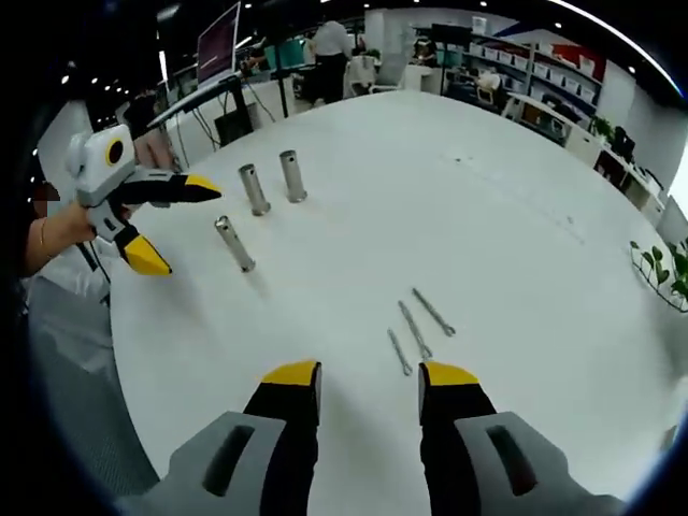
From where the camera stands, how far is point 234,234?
179 millimetres

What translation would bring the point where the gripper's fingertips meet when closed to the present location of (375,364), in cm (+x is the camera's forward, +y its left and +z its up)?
(2.8, -0.8, -1.3)

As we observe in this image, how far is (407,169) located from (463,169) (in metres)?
0.10

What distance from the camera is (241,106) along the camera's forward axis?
1.929 feet

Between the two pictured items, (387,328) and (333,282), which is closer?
(387,328)

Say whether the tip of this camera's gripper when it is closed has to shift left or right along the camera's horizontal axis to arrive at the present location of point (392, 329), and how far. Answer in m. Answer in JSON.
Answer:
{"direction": "right", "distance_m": 0.023}

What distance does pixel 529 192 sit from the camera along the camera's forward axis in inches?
11.23

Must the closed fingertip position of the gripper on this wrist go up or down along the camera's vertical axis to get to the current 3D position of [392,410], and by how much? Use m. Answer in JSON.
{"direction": "down", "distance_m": 0.041}

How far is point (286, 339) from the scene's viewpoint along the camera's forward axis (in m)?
0.17

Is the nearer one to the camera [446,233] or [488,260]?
[488,260]

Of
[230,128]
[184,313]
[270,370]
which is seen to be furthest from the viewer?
[230,128]

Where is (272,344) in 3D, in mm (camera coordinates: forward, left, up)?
(164, 69, -66)

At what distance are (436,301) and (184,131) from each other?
6.504ft

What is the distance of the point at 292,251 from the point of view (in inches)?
8.73

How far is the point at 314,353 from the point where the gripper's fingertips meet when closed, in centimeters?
5.2

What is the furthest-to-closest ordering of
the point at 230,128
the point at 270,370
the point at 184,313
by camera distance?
the point at 230,128 → the point at 184,313 → the point at 270,370

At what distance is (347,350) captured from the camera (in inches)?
6.34

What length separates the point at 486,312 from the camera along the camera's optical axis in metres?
0.17

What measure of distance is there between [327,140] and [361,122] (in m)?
0.13

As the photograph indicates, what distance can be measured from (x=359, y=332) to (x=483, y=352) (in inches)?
4.01

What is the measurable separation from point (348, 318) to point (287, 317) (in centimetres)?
5.1

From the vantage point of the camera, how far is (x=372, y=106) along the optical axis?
547 mm

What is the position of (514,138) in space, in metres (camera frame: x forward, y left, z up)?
(0.455, -0.436, 0.348)

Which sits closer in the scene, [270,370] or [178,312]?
[270,370]

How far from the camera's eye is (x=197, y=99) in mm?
343

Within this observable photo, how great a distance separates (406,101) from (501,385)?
2.584 ft

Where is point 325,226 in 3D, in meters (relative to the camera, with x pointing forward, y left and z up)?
(0.241, 0.036, 0.039)
